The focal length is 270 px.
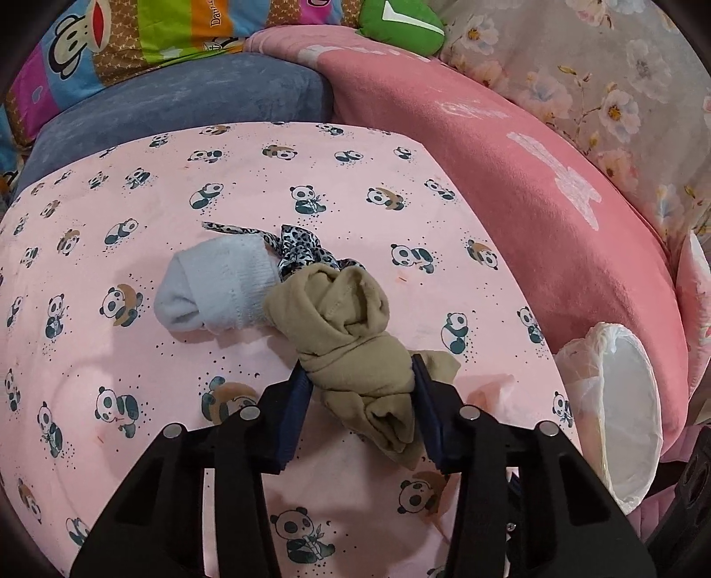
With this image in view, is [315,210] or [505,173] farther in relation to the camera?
[505,173]

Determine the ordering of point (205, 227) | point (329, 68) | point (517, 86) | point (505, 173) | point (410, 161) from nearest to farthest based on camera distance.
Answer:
1. point (205, 227)
2. point (410, 161)
3. point (505, 173)
4. point (329, 68)
5. point (517, 86)

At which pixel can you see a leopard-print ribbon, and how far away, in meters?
(302, 249), 0.153 meters

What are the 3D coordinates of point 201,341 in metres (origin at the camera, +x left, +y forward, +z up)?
(0.088, 0.131, -0.028)

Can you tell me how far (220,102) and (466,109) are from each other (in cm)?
42.9

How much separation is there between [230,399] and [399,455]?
8.7 centimetres

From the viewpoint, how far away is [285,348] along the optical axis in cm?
14.4

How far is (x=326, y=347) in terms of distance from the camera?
9.2cm

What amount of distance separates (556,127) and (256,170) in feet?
3.24

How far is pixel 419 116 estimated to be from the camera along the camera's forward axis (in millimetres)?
365

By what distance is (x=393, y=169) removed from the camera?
0.26 metres

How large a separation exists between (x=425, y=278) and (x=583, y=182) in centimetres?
52.5

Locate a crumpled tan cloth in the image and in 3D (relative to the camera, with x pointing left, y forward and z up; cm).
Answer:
[338, 311], at (0.8, 9.2, -0.7)

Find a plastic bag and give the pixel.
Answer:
(622,409)

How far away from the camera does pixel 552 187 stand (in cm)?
29.1

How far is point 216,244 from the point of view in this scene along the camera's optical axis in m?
0.12

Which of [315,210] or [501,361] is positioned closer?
[501,361]

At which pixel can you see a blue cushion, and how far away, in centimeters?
(178, 98), 30.5 centimeters

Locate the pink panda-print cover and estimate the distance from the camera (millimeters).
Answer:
(178, 178), 185 millimeters

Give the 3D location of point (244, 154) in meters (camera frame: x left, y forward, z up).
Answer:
(0.112, 0.220, 0.131)

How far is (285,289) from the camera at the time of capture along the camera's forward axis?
96mm

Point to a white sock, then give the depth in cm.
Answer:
(213, 289), 10.5 cm

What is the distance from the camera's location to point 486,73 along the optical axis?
697mm
